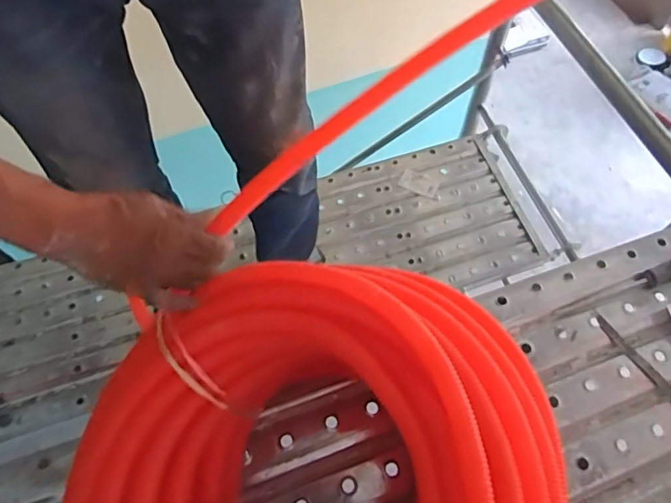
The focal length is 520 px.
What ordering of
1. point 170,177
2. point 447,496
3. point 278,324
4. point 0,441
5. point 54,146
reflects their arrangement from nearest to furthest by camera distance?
point 447,496
point 278,324
point 54,146
point 170,177
point 0,441

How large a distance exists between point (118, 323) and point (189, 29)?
0.728 m

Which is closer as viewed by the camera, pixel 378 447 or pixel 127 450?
pixel 127 450

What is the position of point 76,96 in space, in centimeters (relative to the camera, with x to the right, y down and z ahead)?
(-28.9, -17.6, 57.9)

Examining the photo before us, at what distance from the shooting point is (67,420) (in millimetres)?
1059

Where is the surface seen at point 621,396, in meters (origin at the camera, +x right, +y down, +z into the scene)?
(0.347, 0.172, 0.630)

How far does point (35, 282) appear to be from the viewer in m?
1.168

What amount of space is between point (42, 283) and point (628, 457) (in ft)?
3.697

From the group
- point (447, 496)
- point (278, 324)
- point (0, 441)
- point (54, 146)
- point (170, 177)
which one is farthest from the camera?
point (0, 441)

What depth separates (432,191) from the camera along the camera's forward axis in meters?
1.238

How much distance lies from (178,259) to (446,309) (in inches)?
9.93

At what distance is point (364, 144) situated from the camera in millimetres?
1375

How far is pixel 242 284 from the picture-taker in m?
0.491

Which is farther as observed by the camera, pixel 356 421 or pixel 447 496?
pixel 356 421

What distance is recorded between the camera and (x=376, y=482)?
596 millimetres

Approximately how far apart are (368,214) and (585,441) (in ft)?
2.351

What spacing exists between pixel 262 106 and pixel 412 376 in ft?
1.215

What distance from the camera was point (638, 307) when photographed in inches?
26.87

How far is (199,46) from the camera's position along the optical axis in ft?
1.854

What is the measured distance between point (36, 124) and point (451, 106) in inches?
41.21

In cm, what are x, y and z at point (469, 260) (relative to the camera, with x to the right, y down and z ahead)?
(31.2, 1.6, 118.2)

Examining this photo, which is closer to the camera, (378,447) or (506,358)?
(506,358)

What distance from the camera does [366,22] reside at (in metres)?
1.351
